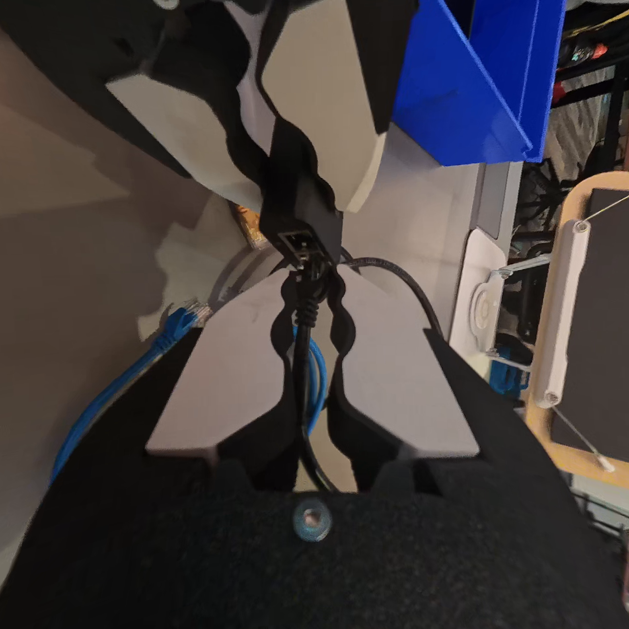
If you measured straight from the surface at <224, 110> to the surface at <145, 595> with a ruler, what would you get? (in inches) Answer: From the surface at <224, 110> to the surface at <145, 595> it is 4.4 in.
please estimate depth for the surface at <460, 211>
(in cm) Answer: In this image, the depth of the surface at <460, 211> is roughly 44.2 cm.
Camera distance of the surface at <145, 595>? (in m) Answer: The estimated depth of the surface at <145, 595> from the camera is 0.044 m.
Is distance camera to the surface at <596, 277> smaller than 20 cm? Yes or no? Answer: no
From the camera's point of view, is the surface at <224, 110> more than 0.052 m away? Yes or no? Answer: yes
